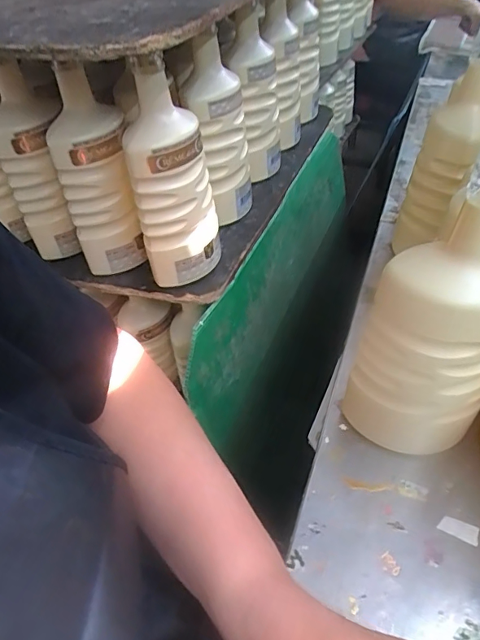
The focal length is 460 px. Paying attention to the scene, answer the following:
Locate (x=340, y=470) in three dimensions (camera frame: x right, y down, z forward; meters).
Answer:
(0.085, 0.127, 0.387)

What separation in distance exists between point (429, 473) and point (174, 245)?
332 mm

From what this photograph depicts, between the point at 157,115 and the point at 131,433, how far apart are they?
0.283m

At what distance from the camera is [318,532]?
352mm

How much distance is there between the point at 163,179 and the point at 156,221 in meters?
0.047

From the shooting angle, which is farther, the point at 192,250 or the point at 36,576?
the point at 192,250

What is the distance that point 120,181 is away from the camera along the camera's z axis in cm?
49.6

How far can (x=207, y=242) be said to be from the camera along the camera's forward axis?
526mm

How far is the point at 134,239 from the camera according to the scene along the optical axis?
1.788 feet

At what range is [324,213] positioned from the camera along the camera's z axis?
0.767 m

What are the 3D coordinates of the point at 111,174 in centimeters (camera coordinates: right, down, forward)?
(-13.5, -15.4, 48.4)

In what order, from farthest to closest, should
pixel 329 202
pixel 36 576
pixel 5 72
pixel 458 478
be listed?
pixel 329 202 → pixel 5 72 → pixel 458 478 → pixel 36 576

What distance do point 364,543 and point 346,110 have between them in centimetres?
106.3

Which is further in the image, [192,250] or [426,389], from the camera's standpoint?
[192,250]

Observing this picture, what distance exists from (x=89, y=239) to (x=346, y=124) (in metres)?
0.874

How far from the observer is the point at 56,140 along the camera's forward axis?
0.452 metres

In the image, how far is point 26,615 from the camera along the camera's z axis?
0.182m

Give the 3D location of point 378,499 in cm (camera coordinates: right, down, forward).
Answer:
(11.1, 14.3, 36.6)

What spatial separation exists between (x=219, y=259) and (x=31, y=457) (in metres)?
0.386

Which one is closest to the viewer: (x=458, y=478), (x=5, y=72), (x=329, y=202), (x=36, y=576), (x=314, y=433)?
(x=36, y=576)

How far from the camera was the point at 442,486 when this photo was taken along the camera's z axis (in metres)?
0.372

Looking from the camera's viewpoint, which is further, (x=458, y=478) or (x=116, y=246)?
(x=116, y=246)

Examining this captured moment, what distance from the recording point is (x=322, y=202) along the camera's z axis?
2.447ft
